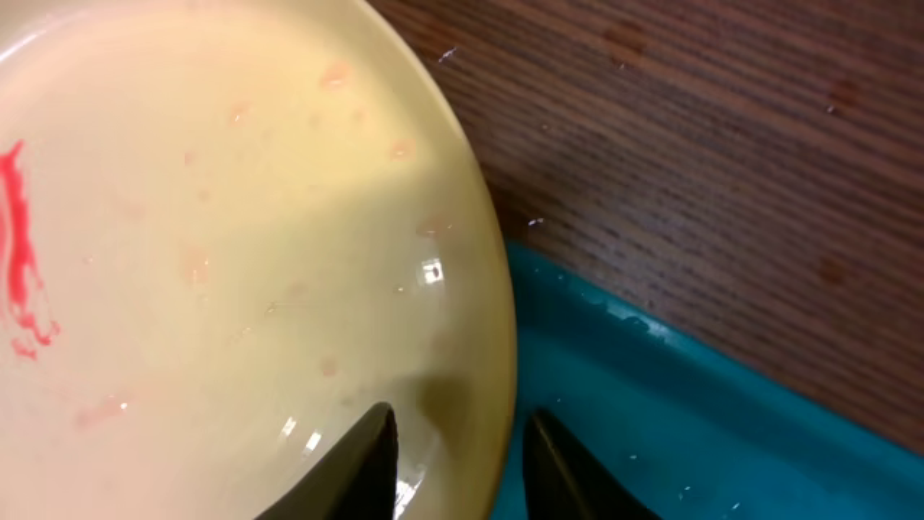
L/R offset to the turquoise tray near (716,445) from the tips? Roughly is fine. Right by 0.06 metres
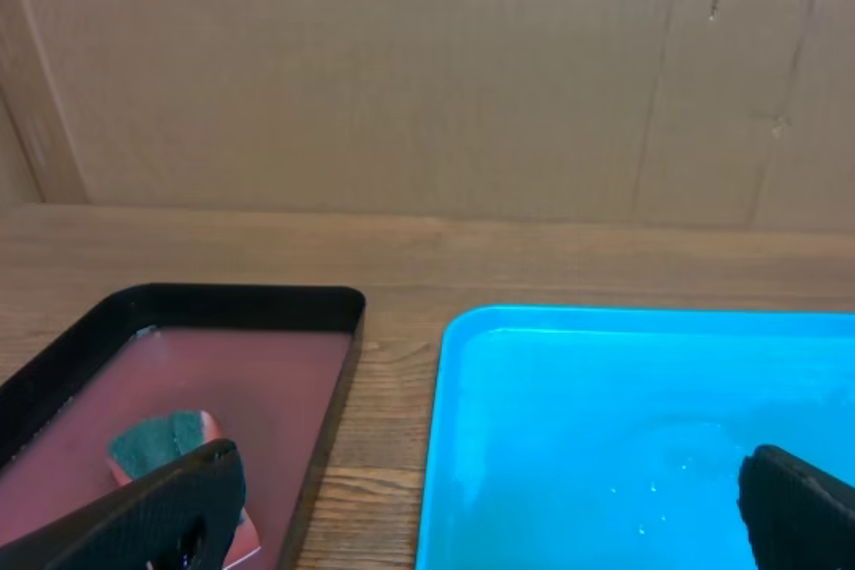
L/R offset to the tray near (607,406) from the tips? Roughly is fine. Right by 0.08 metres
